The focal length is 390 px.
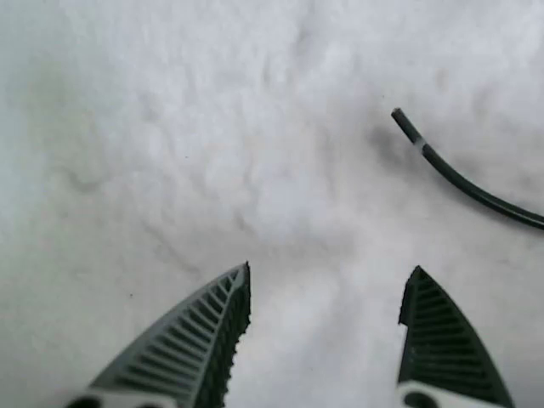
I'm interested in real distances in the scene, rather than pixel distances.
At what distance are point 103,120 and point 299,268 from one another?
0.090 metres

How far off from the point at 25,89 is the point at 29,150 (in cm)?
2.3

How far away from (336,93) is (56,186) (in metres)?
0.108

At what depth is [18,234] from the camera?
0.150 m

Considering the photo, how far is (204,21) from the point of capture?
0.444 feet

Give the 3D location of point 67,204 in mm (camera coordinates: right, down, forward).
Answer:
(-74, 2, 147)

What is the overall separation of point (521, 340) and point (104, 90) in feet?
0.562

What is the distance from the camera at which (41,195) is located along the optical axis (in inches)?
5.81

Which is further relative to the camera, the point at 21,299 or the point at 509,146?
the point at 21,299

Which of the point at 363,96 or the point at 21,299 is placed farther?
the point at 21,299

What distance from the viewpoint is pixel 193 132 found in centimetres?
13.9

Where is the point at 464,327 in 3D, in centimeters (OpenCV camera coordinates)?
(4.7, 3.0, 9.2)

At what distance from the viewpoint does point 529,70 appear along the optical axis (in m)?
0.125

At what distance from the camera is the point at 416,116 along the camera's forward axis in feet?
0.427

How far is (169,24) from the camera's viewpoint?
0.137m

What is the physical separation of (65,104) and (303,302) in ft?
0.373

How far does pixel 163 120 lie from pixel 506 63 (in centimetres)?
11.7

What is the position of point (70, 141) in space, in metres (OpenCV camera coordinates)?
(-0.072, -0.021, 0.145)

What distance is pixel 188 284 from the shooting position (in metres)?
0.143

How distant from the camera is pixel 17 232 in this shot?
15.0cm
